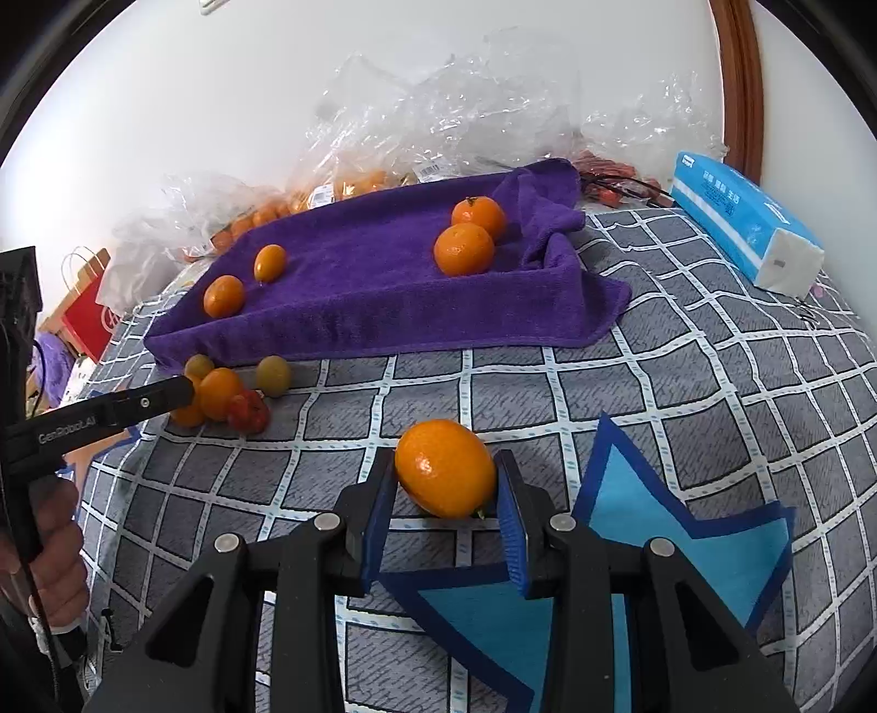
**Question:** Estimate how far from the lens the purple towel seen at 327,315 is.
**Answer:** approximately 17.7 cm

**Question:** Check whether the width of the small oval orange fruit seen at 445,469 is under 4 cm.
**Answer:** yes

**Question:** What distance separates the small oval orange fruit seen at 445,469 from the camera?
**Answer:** approximately 10.1 cm

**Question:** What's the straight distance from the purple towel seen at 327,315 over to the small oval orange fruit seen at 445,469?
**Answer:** approximately 11.8 cm

